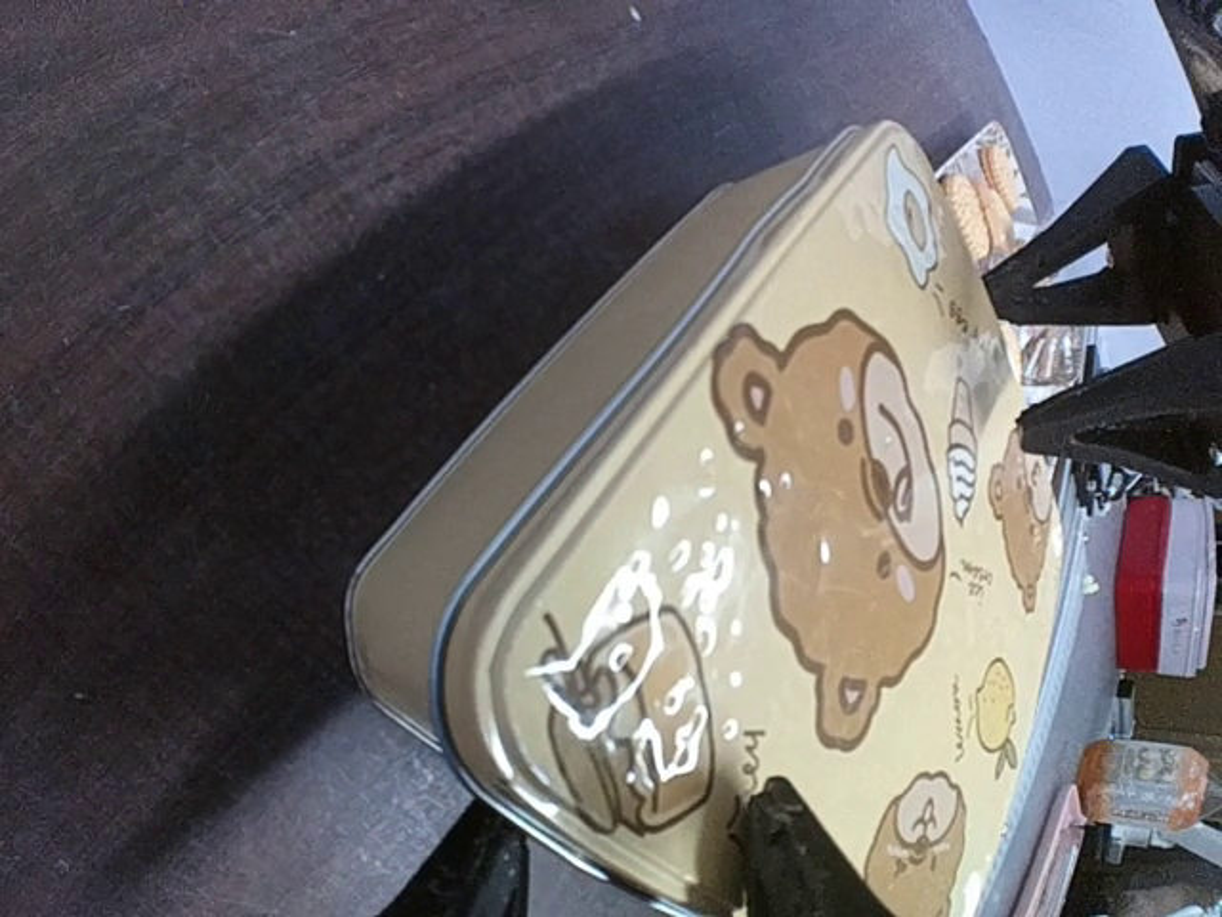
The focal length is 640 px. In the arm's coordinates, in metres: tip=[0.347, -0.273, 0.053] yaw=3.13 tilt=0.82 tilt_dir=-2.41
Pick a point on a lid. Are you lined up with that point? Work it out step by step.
Lid: pixel (787, 568)
Going straight down, the gripper lands at: (635, 811)
Error right in the picture ≈ 0.021 m
Error up in the picture ≈ 0.039 m
Picture right, in the arm's axes = (cos(yaw), sin(yaw)) = (cos(3.13), sin(3.13)) = (-1.000, 0.012)
Picture up, in the arm's axes = (-sin(yaw), cos(yaw)) = (-0.012, -1.000)
Move = error right × picture right + error up × picture up = 0.021 × (-1.000, 0.012) + 0.039 × (-0.012, -1.000) = (-0.021, -0.039) m
Goal = tip + move = (0.347, -0.273) + (-0.021, -0.039) = (0.326, -0.312) m
Distance to move = √((-0.021)² + (-0.039)²) = 0.044 m
Lined up (within 0.02 m)? 0.044 ≥ 0.02, so no
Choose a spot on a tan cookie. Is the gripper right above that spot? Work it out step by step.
Tan cookie: pixel (961, 195)
Going straight down, the gripper lands at: (635, 811)
Error right in the picture ≈ 0.245 m
Error up in the picture ≈ 0.221 m
Picture right, in the arm's axes = (cos(yaw), sin(yaw)) = (cos(3.13), sin(3.13)) = (-1.000, 0.012)
Picture up, in the arm's axes = (-sin(yaw), cos(yaw)) = (-0.012, -1.000)
Move = error right × picture right + error up × picture up = 0.245 × (-1.000, 0.012) + 0.221 × (-0.012, -1.000) = (-0.248, -0.218) m
Goal = tip + move = (0.347, -0.273) + (-0.248, -0.218) = (0.099, -0.491) m
Distance to move = √((-0.248)² + (-0.218)²) = 0.330 m
Lined up (within 0.02 m)? 0.330 ≥ 0.02, so no
